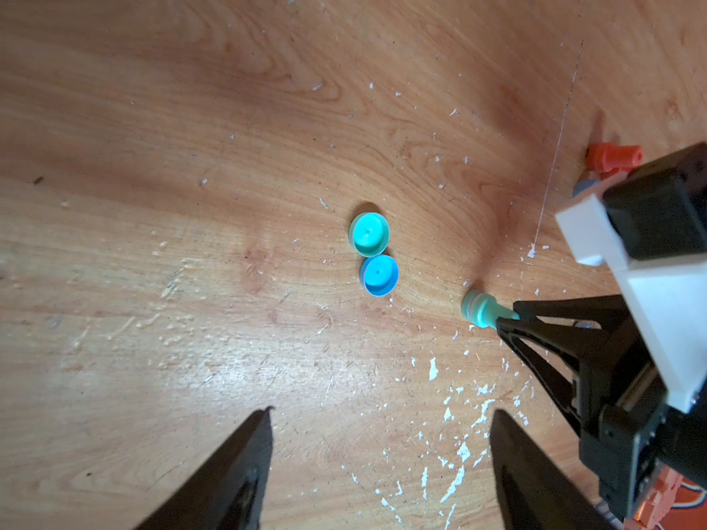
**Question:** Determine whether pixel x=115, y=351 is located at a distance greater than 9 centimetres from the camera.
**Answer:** yes

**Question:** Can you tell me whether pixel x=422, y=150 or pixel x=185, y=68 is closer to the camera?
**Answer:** pixel x=185, y=68

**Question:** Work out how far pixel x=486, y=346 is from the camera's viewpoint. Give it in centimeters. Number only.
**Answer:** 27.0

